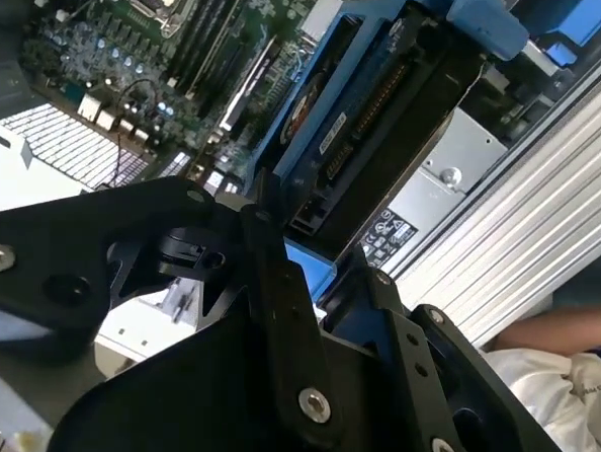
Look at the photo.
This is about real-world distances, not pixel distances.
Q1. What's the spatial distance between the spot at pixel <290, 168> and the spot at pixel <363, 69>?
A1. About 4.3 cm

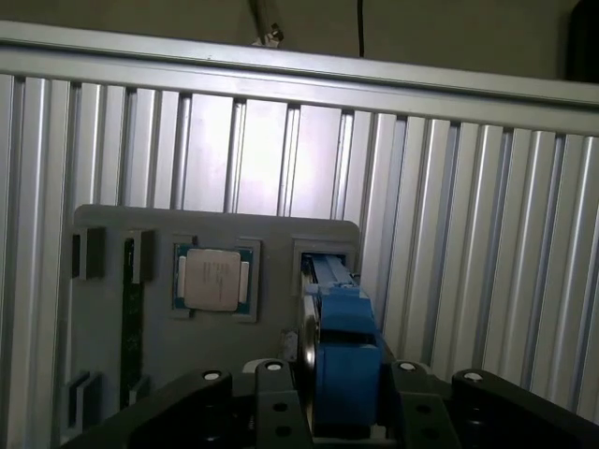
Q2. What's the spatial distance between the spot at pixel <338, 45> and the spot at pixel <149, 267>?
A2. About 90.6 cm

